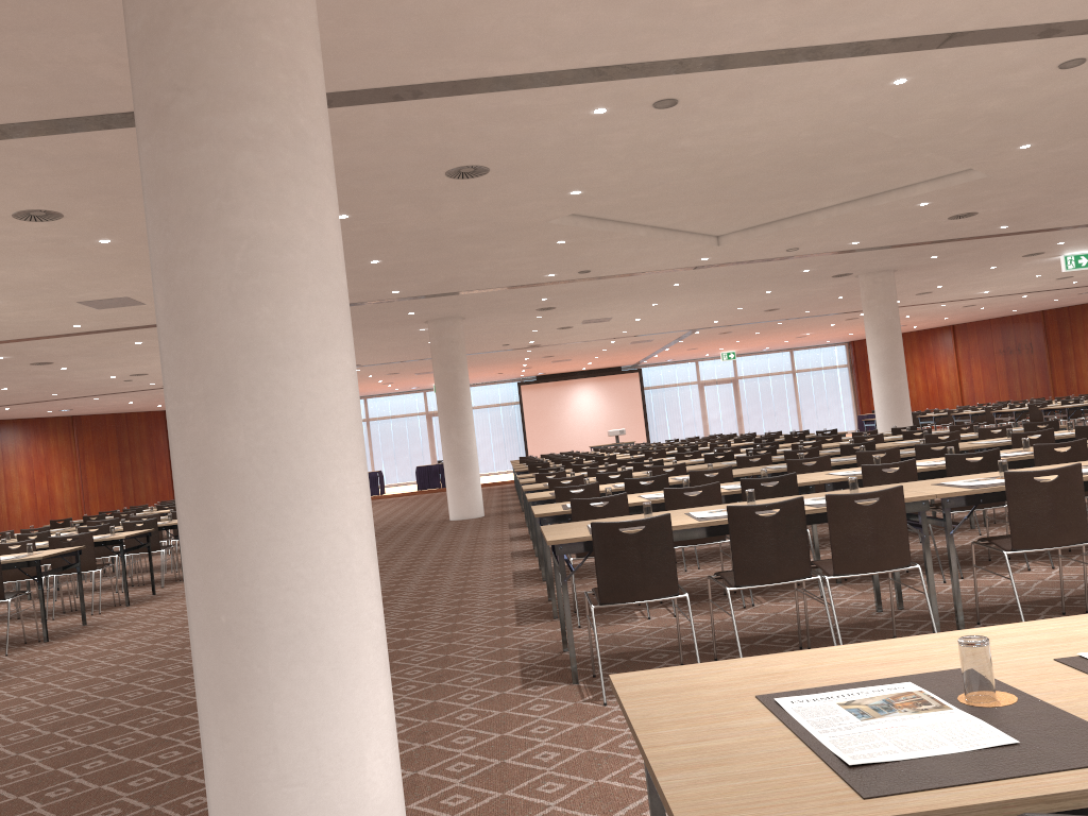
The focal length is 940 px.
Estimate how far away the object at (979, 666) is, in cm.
176.2
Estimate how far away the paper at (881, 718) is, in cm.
171.0
